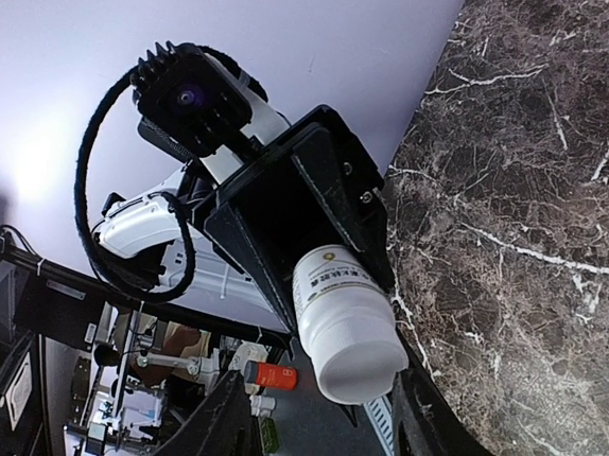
How far are the gripper fingertips from the white bottle @ <352, 345>?
It measures 1.5 cm.
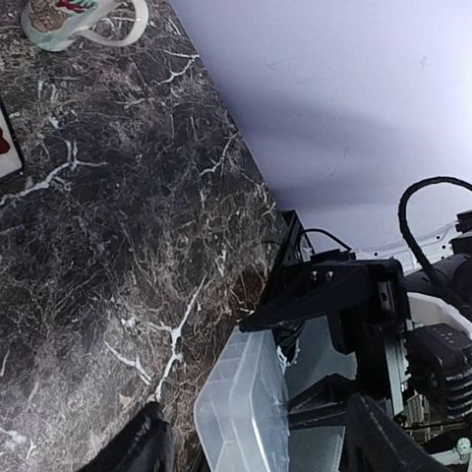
How far are the gripper fingertips from the white mug?
It measures 37.0 cm.
